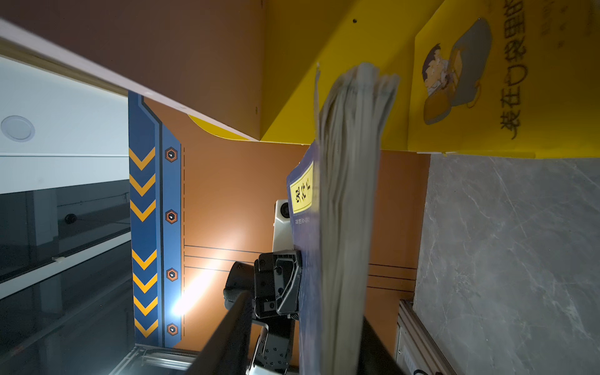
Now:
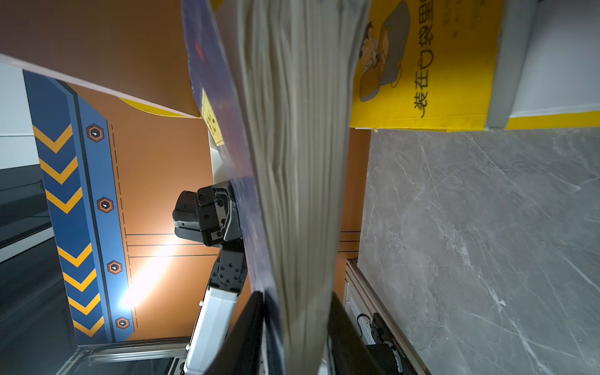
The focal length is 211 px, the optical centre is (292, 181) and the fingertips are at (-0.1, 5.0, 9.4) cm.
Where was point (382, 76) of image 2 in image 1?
[455, 97]
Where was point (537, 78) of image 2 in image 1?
out of view
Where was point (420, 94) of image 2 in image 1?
[510, 113]
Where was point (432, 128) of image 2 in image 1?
[516, 154]
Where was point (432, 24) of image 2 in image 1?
[524, 37]
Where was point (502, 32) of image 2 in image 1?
out of view
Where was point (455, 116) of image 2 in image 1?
[560, 141]
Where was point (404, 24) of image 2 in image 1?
[483, 42]
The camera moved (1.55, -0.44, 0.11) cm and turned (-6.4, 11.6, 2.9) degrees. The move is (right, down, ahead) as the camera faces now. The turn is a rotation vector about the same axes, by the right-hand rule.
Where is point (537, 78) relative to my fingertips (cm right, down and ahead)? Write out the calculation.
Same point in image 1: out of view, so can't triangulate
Estimated depth ~ 10.7 cm
Right of the camera ~ 12.5 cm
Down from the camera ~ -4.9 cm
Offset = (right, down, depth) - fingertips = (12.5, -4.9, 10.7) - (-0.1, 5.0, 9.4) = (12.6, -9.9, 1.3) cm
Between the fingers? no
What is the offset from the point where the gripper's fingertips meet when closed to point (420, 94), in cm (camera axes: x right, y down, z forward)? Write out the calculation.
Same point in image 1: (510, 113)
Lens distortion: small
Corrected for the turn = (510, 113) rotated by (6.4, -11.6, -2.9) degrees = (439, 91)
Disparity in x = 439 - 420 = 19 px
Pixels from centre = 439 - 292 = 147 px
Depth = (focal length * move right - pixels from centre * move ahead) / disparity = (211 * 1.55 - 147 * 0.11) / 19 = (327.05 - 16.17) / 19 = 310.88 / 19 = 16.4 cm
Right of the camera ~ 10.0 cm
Down from the camera ~ -6.4 cm
Offset = (right, down, depth) - fingertips = (10.0, -6.4, 16.4) - (-0.1, 5.0, 9.4) = (10.1, -11.4, 7.0) cm
Between the fingers? no
